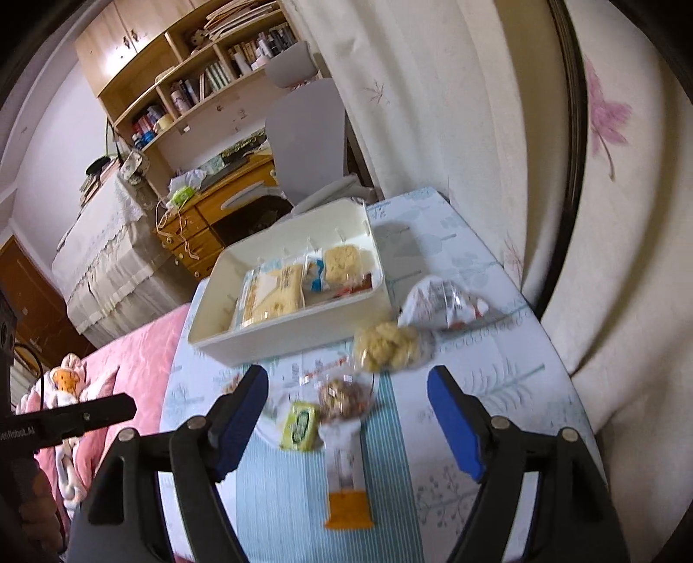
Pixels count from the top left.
Locate the green packet and estimate the distance from the camera (cm). It may not be in the frame, in which case answer "none".
Answer:
<299, 427>, 28.2 cm
Order pixel <524, 146> and pixel <276, 204> by distance to the camera: which is closest?
Answer:
pixel <524, 146>
Give the 3D distance separating pixel <432, 497> and pixel <195, 220>.
Answer:
147.9 cm
